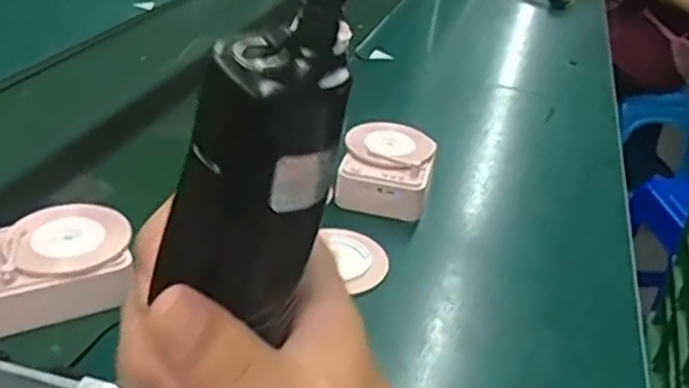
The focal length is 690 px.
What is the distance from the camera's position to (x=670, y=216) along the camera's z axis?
132.1 centimetres

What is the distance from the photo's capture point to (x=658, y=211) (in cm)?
134.3

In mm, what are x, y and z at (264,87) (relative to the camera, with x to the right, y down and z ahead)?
(-19, -26, 170)

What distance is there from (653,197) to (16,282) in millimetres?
1180

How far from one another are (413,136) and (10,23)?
0.759 metres

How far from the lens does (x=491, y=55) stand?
1.595 metres

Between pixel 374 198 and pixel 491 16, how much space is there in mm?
954

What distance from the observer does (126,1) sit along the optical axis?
1.222m

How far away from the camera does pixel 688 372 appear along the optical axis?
32.17 inches

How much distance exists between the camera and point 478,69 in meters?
1.626

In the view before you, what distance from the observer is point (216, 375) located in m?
0.192

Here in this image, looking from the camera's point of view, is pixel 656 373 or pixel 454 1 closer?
pixel 656 373

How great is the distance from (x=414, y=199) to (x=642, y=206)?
0.843 metres

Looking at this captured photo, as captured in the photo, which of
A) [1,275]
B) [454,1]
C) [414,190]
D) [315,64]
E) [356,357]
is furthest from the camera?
[454,1]

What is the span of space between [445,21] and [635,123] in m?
0.587

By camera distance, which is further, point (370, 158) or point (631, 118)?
point (631, 118)

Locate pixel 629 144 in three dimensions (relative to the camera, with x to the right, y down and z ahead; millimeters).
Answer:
(798, -138, 1891)

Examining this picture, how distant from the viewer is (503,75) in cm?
163.2

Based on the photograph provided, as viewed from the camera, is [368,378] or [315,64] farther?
[368,378]

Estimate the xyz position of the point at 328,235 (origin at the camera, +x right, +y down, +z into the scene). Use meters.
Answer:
(-0.016, 0.041, 0.702)

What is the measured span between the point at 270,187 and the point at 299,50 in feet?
0.118

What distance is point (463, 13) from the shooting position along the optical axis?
1.550 metres

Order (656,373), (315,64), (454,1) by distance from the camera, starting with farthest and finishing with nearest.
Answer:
(454,1) → (656,373) → (315,64)
